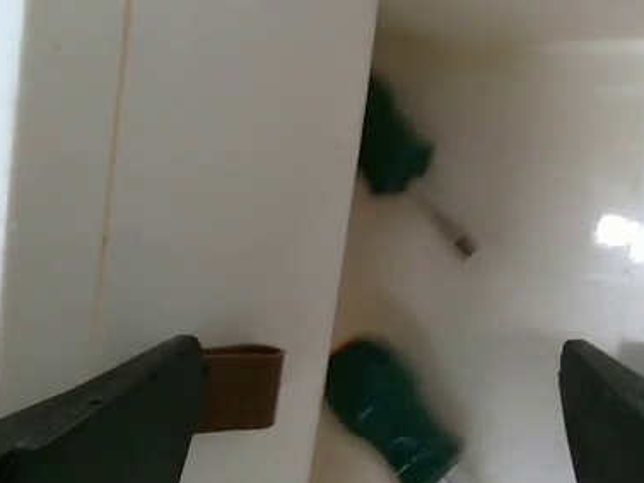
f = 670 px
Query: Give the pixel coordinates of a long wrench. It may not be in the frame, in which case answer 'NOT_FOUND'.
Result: NOT_FOUND
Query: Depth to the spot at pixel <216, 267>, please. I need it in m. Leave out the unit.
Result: 0.171
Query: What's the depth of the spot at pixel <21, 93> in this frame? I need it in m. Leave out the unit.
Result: 0.133
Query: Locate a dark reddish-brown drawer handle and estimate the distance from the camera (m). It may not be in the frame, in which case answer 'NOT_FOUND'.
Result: <245, 384>, 0.173 m
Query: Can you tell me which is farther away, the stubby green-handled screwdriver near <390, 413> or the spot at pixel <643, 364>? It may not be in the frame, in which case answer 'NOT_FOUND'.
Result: stubby green-handled screwdriver near <390, 413>
